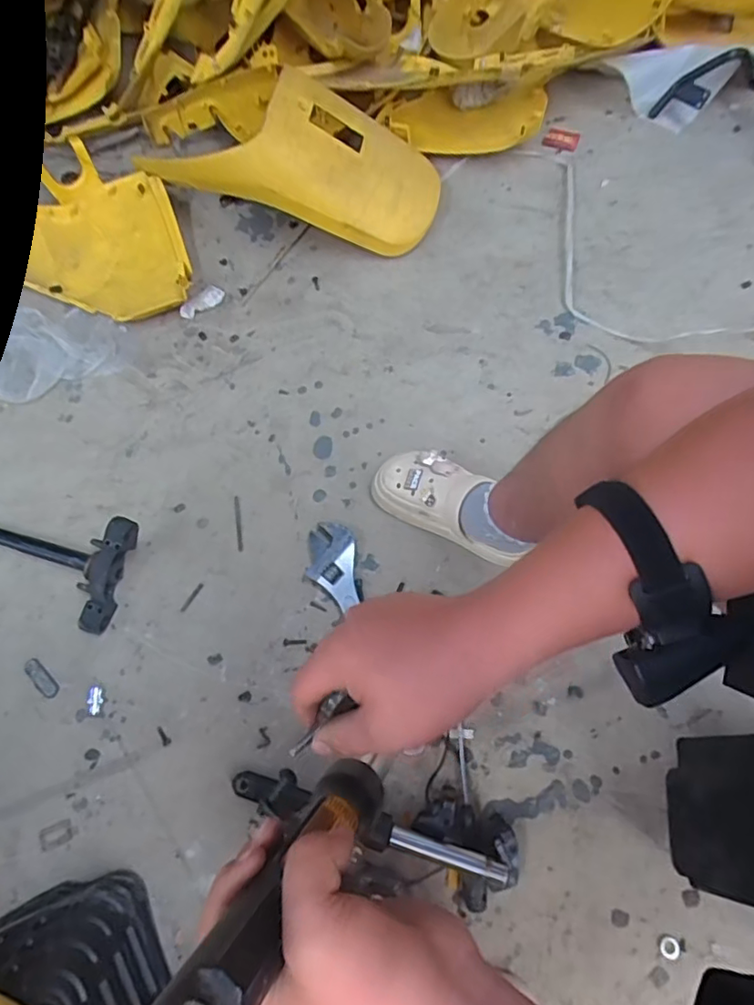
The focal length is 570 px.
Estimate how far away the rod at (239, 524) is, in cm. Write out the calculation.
Opposite edges: (236, 496), (241, 552)
Physical size ≈ 9.2 cm
Size in pixels = √((241 - 236)² + (552 - 496)²) = 56 px
Depth = focal length · physical size / size in pixels = 570 · 9.2 / 56 = 93.6 cm
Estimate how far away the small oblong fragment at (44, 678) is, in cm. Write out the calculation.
Opposite edges: (27, 660), (55, 696)
Physical size ≈ 6.8 cm
Size in pixels = √((55 - 27)² + (696 - 660)²) = 46 px
Depth = focal length · physical size / size in pixels = 570 · 6.8 / 46 = 84.3 cm
